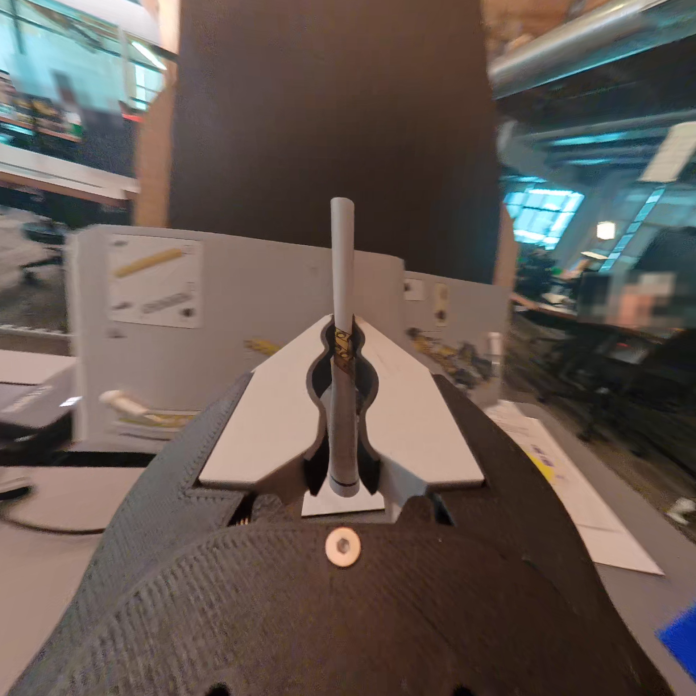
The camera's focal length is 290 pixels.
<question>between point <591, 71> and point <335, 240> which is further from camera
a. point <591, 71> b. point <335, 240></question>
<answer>a</answer>
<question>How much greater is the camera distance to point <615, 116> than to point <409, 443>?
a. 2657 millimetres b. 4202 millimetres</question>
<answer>b</answer>
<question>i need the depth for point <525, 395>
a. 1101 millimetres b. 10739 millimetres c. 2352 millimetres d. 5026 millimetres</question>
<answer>c</answer>
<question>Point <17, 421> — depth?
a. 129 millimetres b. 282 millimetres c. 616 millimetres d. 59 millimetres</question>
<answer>b</answer>
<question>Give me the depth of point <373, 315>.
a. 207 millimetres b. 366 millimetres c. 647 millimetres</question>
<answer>a</answer>
